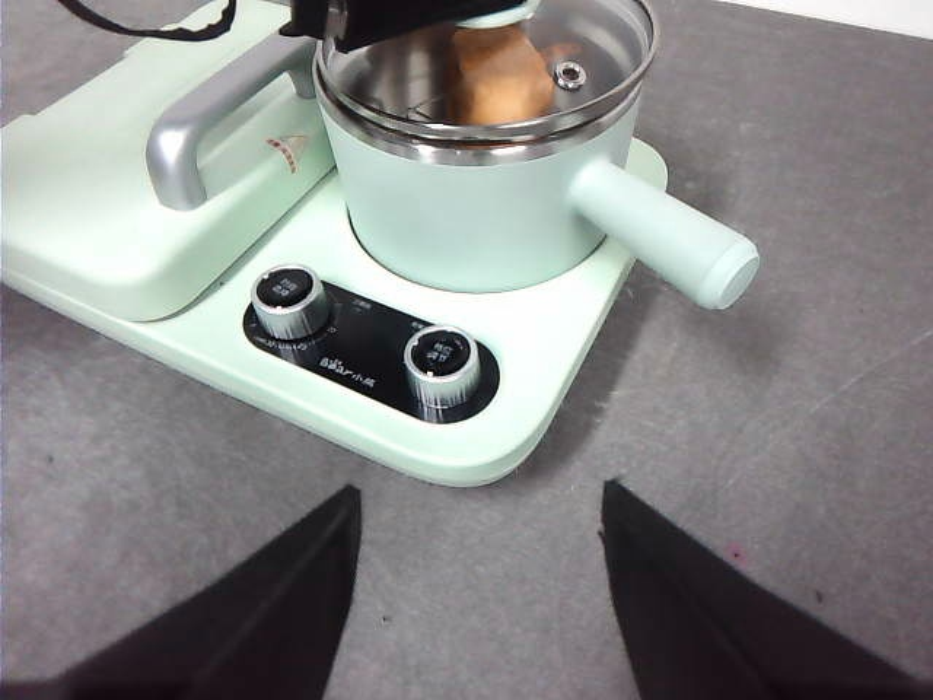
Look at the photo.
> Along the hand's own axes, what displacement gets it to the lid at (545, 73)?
right: 3.2 cm / up: 8.0 cm / forward: 24.1 cm
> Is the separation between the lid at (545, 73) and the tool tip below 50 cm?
yes
